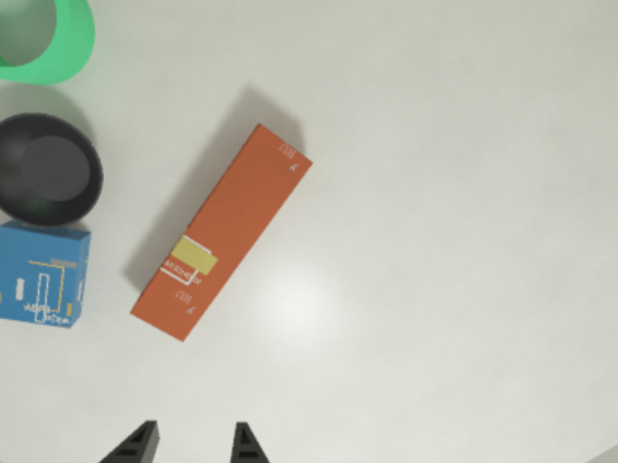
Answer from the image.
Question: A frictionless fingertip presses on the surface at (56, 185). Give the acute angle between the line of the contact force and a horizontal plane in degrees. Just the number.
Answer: 90

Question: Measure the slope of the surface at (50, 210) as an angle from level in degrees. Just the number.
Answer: 48

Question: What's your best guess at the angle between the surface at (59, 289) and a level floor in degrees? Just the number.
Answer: 0

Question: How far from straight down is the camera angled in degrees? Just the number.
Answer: 19

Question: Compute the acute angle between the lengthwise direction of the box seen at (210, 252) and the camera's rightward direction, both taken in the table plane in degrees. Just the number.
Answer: 53

